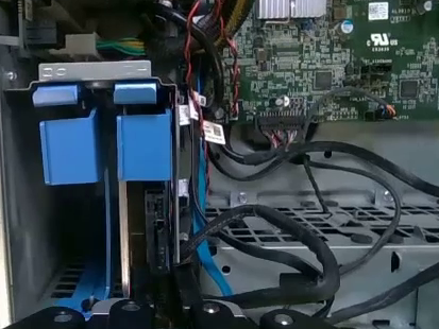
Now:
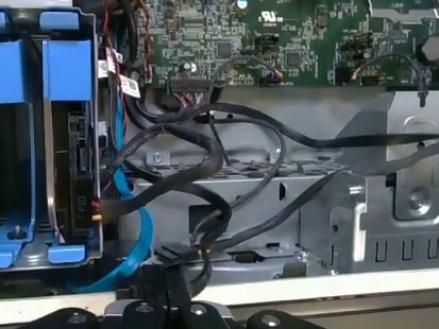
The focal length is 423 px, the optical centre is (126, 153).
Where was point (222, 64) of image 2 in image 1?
[321, 97]
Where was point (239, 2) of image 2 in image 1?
[343, 25]
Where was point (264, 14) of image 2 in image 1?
[373, 37]
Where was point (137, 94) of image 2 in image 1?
[222, 140]
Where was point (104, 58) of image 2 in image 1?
[186, 103]
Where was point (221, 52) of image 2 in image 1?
[320, 83]
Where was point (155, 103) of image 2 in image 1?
[242, 139]
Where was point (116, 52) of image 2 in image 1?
[199, 95]
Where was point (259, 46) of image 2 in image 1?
[367, 74]
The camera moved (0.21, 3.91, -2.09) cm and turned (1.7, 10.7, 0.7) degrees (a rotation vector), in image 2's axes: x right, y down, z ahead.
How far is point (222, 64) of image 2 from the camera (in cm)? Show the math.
Match in image 1: (321, 97)
Lens distortion: small
Corrected for the turn = (321, 97) rotated by (-1.7, -10.7, -0.7) degrees = (231, 111)
Disparity in y = 111 - 64 = 47 px
Pixels from centre = 111 - 153 = -42 px
Depth = (focal length * move down - pixels from centre * move ahead) / disparity = (423 * 3.91 - (-42) * (-2.09)) / 47 = (1653.93 - 87.78) / 47 = 1566.15 / 47 = 33.3 cm
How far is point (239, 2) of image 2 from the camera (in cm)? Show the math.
Match in image 1: (343, 25)
Lens distortion: small
Corrected for the turn = (343, 25) rotated by (-1.7, -10.7, -0.7) degrees = (248, 45)
Disparity in y = 45 - 2 = 43 px
Pixels from centre = 45 - 153 = -108 px
Depth = (focal length * move down - pixels from centre * move ahead) / disparity = (423 * 3.91 - (-108) * (-2.09)) / 43 = (1653.93 - 225.72) / 43 = 1428.21 / 43 = 33.2 cm
